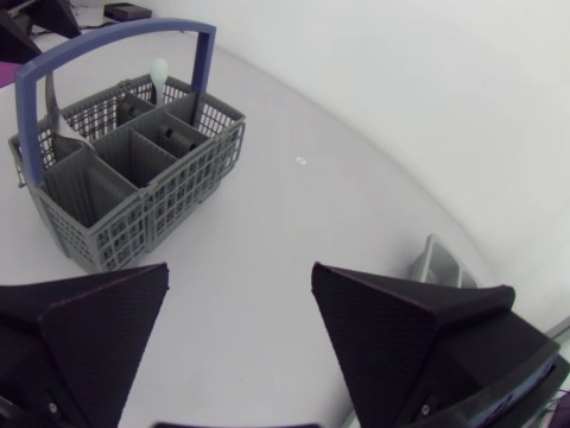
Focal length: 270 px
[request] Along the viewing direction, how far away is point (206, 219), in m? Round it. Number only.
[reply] 0.33
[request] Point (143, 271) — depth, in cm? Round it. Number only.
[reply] 8
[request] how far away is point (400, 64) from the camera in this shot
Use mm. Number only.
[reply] 529
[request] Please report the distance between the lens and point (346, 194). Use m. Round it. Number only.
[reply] 0.48
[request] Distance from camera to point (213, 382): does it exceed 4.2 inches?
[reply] yes
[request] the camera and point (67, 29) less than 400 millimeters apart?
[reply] yes
